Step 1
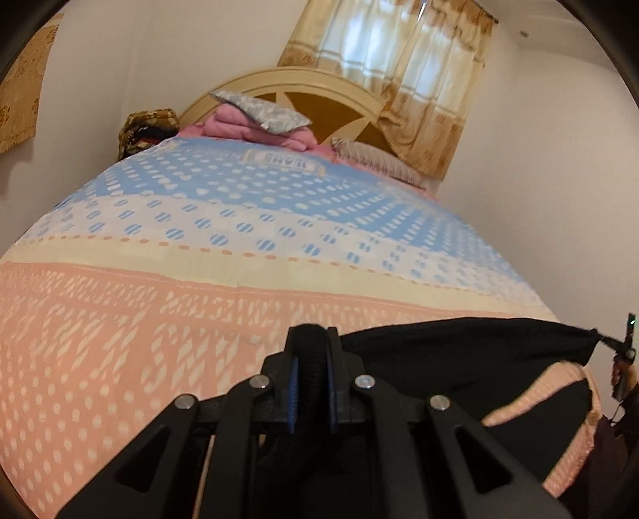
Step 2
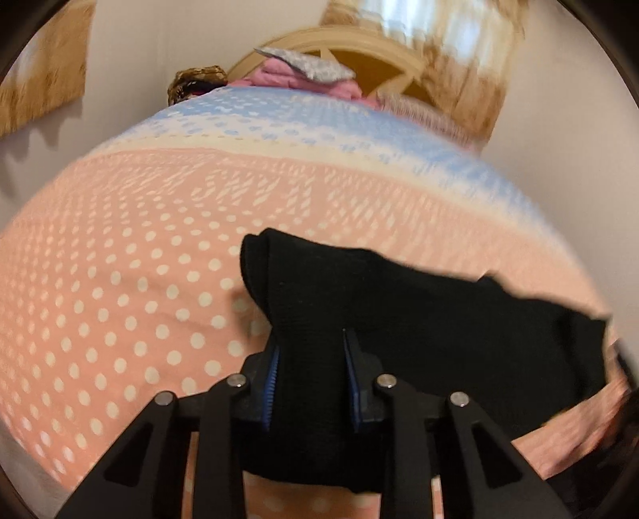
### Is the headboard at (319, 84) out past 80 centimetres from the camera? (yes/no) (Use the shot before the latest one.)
yes

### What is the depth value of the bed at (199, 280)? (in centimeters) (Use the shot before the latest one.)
Somewhere near 26 centimetres.

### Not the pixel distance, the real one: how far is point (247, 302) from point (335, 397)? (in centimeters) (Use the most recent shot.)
About 8 centimetres.

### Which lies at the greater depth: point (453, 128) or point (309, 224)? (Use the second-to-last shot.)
It's point (453, 128).

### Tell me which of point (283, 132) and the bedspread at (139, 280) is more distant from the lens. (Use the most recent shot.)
That would be point (283, 132).

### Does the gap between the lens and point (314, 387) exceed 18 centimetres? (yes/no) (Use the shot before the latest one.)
no

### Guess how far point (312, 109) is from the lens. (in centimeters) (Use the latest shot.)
About 62 centimetres.

